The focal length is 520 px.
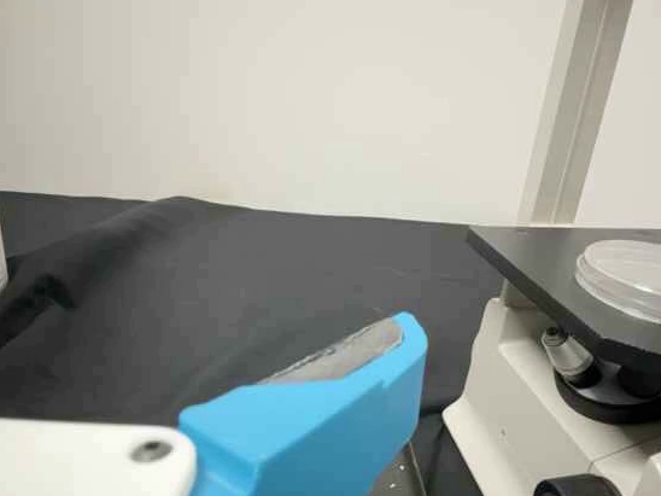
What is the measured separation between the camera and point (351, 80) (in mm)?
897

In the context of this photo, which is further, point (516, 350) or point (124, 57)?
point (124, 57)

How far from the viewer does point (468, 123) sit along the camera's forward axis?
2.987 ft

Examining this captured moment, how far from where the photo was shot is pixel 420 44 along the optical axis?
0.870 meters

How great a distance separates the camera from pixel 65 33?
2.952 ft

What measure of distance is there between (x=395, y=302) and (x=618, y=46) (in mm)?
375

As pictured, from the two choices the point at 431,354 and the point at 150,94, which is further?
the point at 150,94

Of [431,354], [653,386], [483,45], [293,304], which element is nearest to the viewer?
[653,386]

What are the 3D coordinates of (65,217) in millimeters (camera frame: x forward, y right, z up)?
(893, -439, 50)

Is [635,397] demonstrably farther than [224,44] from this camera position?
No

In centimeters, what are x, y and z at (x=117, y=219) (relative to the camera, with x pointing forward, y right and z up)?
(75.8, -30.1, 4.1)

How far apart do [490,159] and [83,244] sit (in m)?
0.664

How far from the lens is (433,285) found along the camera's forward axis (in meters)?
0.721

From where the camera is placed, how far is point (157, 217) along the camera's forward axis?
2.729ft

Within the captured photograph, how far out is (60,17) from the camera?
892 mm

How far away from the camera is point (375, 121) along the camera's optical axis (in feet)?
3.015

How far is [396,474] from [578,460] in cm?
13.3

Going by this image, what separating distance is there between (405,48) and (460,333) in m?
0.510

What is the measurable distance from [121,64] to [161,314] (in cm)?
52.1

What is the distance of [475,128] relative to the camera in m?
0.912

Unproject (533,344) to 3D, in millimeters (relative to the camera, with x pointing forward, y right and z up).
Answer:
(389, 152, -72)

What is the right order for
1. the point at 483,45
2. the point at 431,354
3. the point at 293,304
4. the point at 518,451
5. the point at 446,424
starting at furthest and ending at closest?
the point at 483,45 → the point at 293,304 → the point at 431,354 → the point at 446,424 → the point at 518,451

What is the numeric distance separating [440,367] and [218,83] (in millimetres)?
634
